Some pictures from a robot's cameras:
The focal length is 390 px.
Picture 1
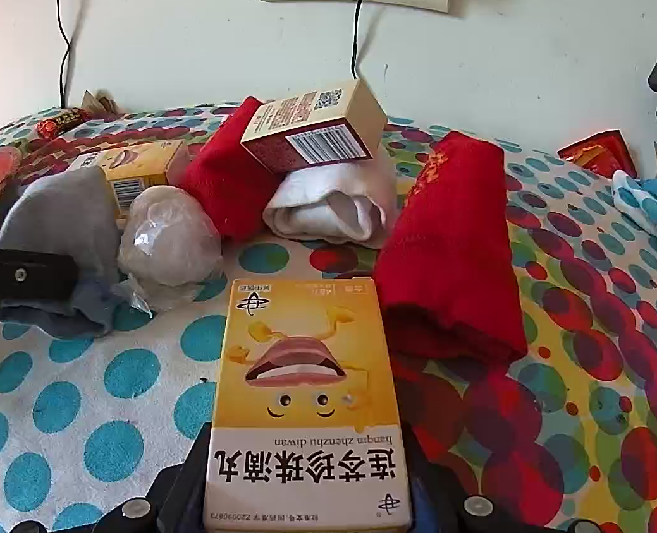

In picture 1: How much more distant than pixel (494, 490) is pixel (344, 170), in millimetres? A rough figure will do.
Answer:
70
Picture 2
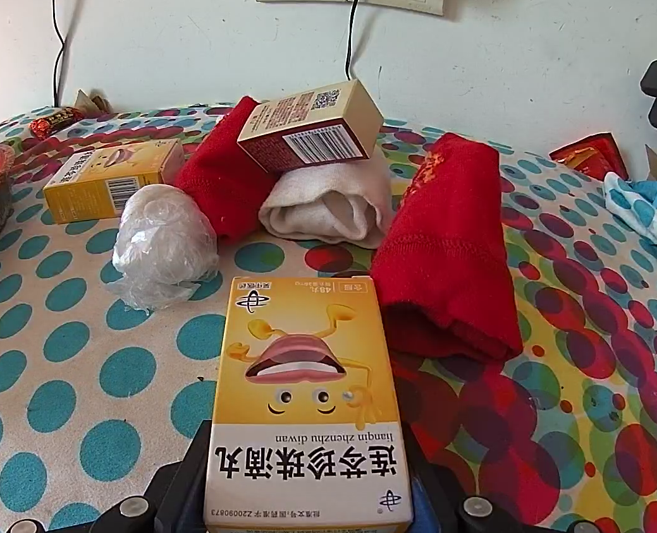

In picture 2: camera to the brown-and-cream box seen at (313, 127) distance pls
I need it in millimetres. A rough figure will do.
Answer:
162
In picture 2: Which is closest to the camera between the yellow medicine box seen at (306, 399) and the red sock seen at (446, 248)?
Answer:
yellow medicine box
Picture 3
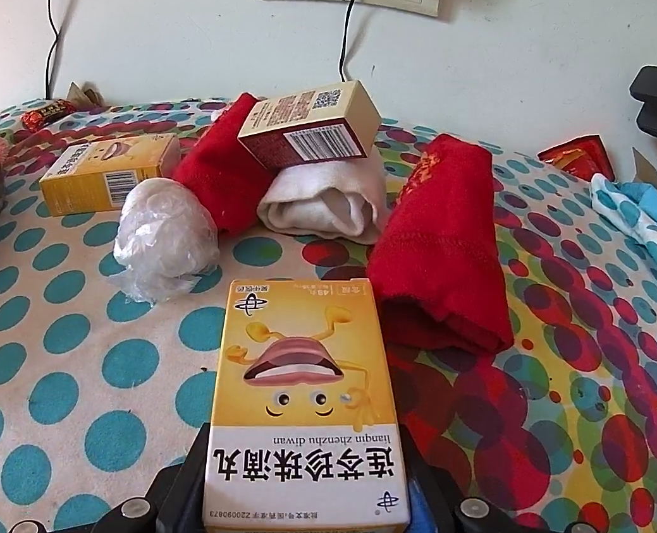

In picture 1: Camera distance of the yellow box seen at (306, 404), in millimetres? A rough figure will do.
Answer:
97
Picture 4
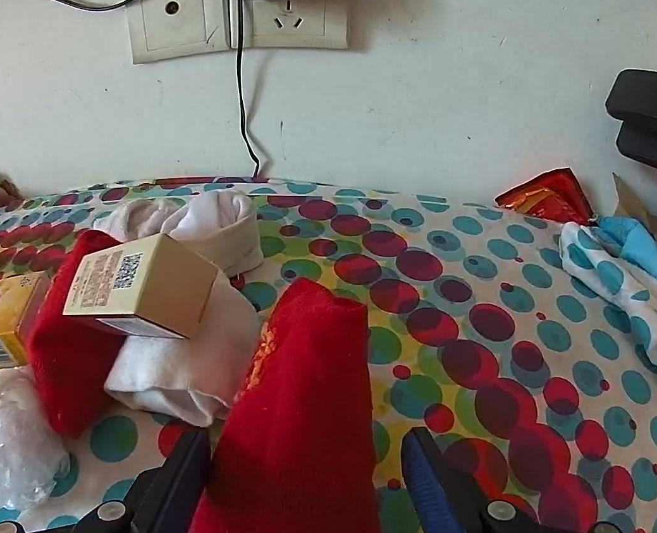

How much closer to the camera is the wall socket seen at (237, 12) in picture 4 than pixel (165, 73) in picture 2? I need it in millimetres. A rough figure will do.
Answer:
137
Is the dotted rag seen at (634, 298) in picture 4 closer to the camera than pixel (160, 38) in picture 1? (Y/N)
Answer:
Y.
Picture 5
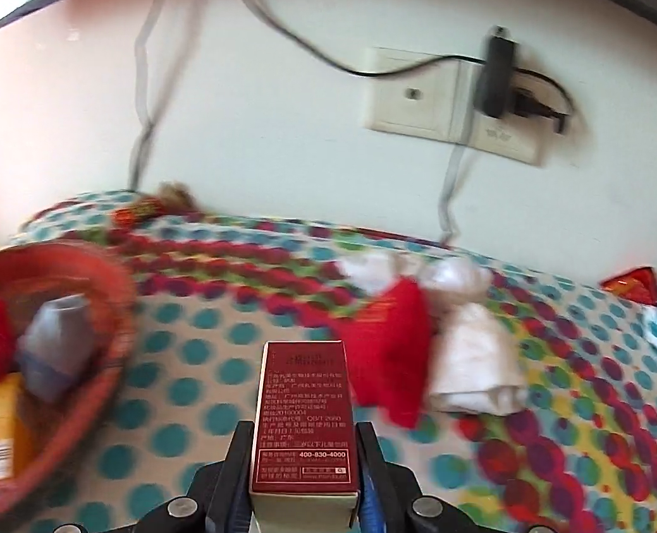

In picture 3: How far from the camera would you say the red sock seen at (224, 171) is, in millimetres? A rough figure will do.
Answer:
188
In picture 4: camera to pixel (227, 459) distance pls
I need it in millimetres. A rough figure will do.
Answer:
99
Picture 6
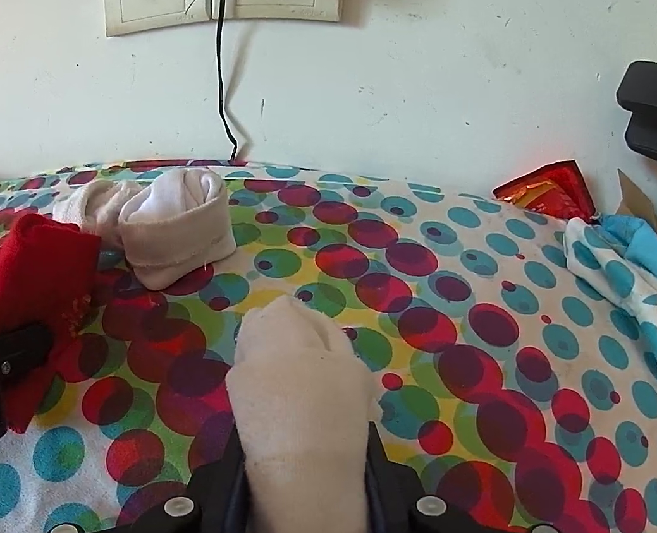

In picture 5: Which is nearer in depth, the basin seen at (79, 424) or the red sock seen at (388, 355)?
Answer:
basin
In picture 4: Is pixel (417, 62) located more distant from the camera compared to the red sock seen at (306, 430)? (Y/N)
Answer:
Y.
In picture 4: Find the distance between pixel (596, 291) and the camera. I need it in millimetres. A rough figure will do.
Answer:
229
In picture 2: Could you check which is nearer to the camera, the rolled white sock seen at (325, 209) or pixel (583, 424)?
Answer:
pixel (583, 424)
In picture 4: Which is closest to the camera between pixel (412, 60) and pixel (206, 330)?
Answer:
pixel (206, 330)
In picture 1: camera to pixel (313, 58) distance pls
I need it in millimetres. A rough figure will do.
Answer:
342
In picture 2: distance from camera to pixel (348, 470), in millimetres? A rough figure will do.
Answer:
84
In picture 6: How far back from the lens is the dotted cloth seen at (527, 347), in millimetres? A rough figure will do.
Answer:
171
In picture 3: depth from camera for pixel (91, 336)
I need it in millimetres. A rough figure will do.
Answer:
145
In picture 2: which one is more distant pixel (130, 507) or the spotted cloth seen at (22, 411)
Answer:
spotted cloth seen at (22, 411)
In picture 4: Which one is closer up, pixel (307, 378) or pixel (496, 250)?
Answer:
pixel (307, 378)
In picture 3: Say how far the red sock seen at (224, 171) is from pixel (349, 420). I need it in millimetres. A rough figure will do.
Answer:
141
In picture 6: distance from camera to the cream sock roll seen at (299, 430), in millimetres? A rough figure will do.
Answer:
81
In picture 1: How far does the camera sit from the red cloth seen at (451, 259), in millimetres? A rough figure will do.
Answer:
130
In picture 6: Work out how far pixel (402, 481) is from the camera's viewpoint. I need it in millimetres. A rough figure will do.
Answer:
79
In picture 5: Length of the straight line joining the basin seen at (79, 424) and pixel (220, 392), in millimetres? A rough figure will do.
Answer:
96
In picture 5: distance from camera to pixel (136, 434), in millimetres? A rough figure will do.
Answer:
198
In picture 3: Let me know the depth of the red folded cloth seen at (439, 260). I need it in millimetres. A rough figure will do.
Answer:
139
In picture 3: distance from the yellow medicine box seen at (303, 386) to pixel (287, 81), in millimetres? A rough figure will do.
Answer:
346
